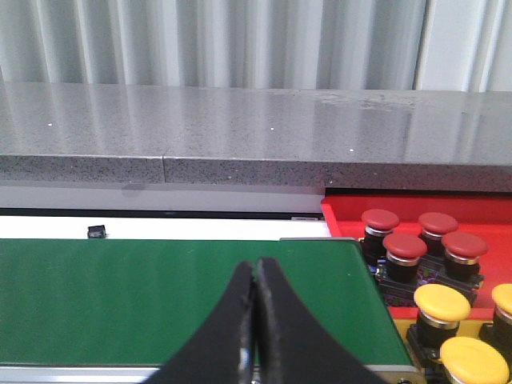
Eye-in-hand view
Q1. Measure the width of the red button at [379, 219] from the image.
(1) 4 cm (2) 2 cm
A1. 1

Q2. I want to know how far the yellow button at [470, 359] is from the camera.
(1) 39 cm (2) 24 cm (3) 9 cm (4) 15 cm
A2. 2

